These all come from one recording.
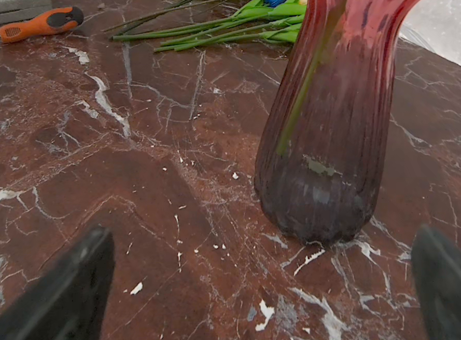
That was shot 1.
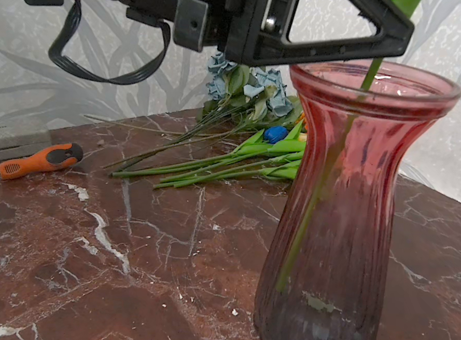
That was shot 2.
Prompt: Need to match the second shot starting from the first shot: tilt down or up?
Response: up

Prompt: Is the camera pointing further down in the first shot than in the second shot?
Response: yes

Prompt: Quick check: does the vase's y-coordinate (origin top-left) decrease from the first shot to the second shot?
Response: no

